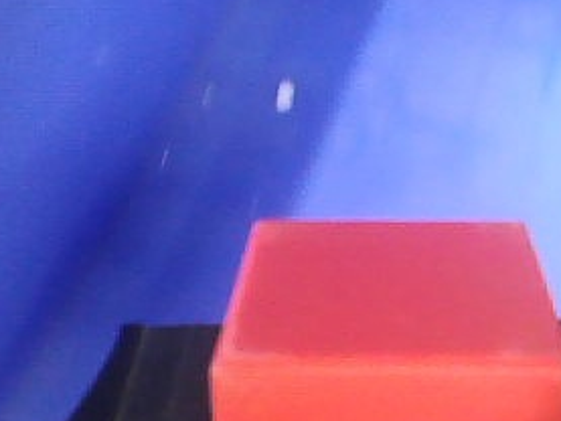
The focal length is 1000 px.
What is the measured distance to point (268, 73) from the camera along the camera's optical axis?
452mm

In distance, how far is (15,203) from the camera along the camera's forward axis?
0.342m

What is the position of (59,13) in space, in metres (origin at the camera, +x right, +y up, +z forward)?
(-0.073, 0.066, 0.339)

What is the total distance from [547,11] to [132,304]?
0.234 m

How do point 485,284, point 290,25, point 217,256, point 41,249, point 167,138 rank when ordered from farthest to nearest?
point 290,25 > point 167,138 > point 217,256 > point 41,249 > point 485,284

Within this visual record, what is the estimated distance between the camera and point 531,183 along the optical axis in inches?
16.08

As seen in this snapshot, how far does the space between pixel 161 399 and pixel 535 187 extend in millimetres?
329

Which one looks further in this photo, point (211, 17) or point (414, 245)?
point (211, 17)

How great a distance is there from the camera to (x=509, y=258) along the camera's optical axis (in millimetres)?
111

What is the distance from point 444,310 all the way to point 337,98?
347mm

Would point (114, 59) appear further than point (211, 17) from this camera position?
No

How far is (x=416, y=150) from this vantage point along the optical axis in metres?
0.422

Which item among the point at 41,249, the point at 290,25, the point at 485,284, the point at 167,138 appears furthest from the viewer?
the point at 290,25

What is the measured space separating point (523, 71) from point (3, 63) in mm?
232

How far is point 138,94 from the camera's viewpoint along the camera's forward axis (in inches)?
16.02

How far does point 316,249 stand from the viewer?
11.4 cm

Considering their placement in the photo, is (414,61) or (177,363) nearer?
(177,363)

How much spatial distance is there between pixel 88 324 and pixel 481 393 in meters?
0.310

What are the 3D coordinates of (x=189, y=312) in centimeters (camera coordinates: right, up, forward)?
(-3.4, -3.8, 38.9)

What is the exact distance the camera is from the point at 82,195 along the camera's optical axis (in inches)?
15.11

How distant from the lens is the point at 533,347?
0.308ft

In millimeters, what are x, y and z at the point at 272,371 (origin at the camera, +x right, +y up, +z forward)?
(-1, -14, 92)
